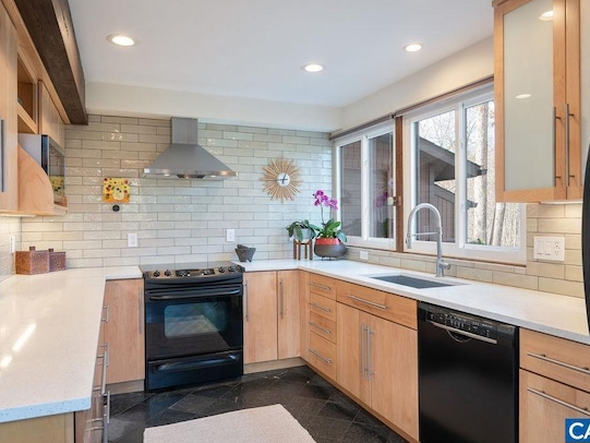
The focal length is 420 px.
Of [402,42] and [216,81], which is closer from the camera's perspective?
[402,42]

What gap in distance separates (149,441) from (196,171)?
1.95 meters

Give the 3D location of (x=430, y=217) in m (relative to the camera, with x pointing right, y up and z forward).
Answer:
(1.04, 0.03, 3.23)

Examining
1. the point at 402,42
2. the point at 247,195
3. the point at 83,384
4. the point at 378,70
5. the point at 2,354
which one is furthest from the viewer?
the point at 247,195

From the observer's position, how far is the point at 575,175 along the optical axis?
1.76 meters

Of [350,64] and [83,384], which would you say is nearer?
[83,384]

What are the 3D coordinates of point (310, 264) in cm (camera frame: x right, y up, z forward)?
(13, -37, 363)

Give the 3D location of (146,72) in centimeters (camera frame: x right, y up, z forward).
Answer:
(-110, 111, 310)

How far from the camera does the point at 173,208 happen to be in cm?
377

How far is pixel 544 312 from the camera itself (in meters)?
1.74

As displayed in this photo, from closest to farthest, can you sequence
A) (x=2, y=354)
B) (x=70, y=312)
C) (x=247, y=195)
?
(x=2, y=354), (x=70, y=312), (x=247, y=195)

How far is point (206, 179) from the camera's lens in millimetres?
3843

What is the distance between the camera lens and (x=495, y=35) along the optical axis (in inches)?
83.6

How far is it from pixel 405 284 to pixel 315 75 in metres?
1.69

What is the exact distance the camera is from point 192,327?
3278mm

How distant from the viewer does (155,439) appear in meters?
2.44

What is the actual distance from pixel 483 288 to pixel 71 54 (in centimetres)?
257

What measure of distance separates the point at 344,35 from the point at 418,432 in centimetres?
227

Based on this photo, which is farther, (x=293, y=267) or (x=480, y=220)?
(x=293, y=267)

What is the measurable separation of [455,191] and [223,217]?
207 centimetres

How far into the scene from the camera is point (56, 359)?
1.18m

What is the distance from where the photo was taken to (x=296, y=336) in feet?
11.7

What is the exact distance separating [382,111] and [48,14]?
2.53m
